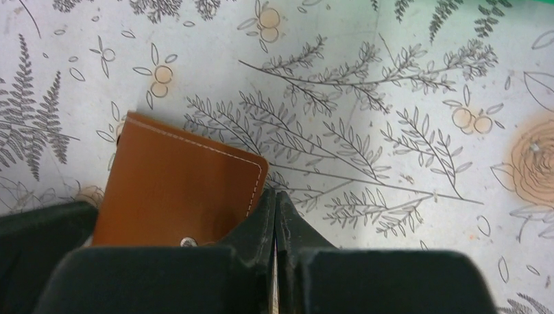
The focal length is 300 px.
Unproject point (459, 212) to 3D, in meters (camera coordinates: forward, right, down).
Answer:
(0.145, 0.091, 0.028)

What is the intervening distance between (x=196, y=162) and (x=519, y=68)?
0.157 metres

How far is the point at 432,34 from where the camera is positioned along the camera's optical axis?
5.51 inches

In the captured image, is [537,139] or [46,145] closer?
[537,139]

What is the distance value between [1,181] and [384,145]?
210mm

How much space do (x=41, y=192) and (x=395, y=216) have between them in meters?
0.193

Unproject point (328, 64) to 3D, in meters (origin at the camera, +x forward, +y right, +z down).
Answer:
(0.145, 0.025, -0.045)

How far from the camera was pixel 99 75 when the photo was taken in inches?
6.15

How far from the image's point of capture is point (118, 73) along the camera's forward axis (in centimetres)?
15.5

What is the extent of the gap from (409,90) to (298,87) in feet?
0.176

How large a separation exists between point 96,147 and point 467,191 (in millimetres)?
193

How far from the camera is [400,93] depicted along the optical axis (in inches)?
5.65

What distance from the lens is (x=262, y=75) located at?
149 mm

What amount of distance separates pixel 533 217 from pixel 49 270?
236 millimetres

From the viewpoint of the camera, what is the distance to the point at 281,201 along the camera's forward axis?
0.410 ft

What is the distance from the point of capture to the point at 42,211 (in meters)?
0.141

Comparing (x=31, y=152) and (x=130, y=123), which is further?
(x=31, y=152)

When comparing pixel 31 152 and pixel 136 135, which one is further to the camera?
pixel 31 152

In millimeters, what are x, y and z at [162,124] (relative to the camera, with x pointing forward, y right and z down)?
(140, -54, -15)

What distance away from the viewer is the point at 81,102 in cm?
15.8

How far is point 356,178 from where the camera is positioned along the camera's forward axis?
14.8cm
